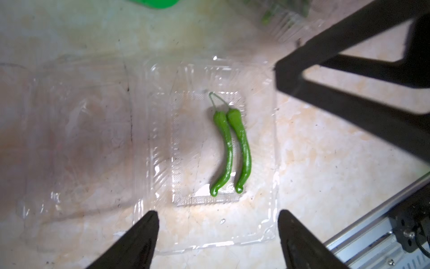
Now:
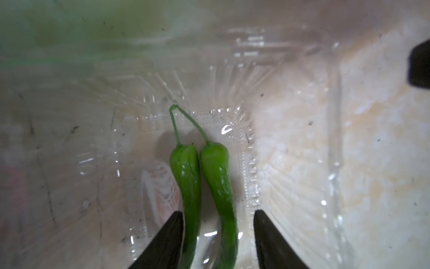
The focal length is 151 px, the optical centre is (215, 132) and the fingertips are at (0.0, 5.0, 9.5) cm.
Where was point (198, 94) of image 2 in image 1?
[217, 82]
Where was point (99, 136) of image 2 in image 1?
[163, 99]
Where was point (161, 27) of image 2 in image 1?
[203, 46]
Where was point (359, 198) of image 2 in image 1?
[303, 157]
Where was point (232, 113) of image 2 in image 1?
[234, 95]
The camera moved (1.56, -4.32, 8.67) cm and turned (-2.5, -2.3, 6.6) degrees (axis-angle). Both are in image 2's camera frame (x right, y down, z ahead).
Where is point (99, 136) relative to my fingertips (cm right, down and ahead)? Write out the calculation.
Same point in image 1: (163, 99)
Lens distortion: small
Corrected for the turn = (163, 99) rotated by (2.5, 2.3, -6.6) degrees = (165, 98)
Parallax in x = 165 − 99 = 66 px
Pixels from centre = 165 − 215 = -50 px
Depth = (focal length × move right − pixels from centre × move ahead) ÷ parallax = (151 × 1.56 − (-50) × 8.67) ÷ 66 = (235.56 − (-433.5)) ÷ 66 = 669.06 ÷ 66 = 10.1 cm
Right of the camera = (x − centre x) × depth ÷ focal length = (99 − 215) × 10.1 ÷ 151 = -7.8 cm
Down from the camera = (y − centre y) × depth ÷ focal length = (136 − 132) × 10.1 ÷ 151 = 0.3 cm
From the fingertips = (right, down, depth) − fingertips = (-7.8, 0.3, 10.1) − (0.0, 5.0, 9.5) = (-7.8, -4.7, 0.6) cm
Between the fingers? no
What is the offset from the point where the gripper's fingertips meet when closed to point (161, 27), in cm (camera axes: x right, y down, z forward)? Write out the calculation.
Same point in image 1: (203, 46)
Lens distortion: small
Corrected for the turn = (203, 46) rotated by (2.5, 2.3, -6.6) degrees = (198, 39)
Parallax in x = 198 − 161 = 37 px
Pixels from centre = 198 − 215 = -17 px
Depth = (focal length × move right − pixels from centre × move ahead) ÷ parallax = (151 × 1.56 − (-17) × 8.67) ÷ 37 = (235.56 − (-147.39)) ÷ 37 = 382.95 ÷ 37 = 10.3 cm
Right of the camera ≈ -3.7 cm
Down from the camera ≈ -6.7 cm
From the fingertips = (right, down, depth) − fingertips = (-3.7, -6.7, 10.3) − (0.0, 5.0, 9.5) = (-3.7, -11.7, 0.8) cm
Between the fingers? no
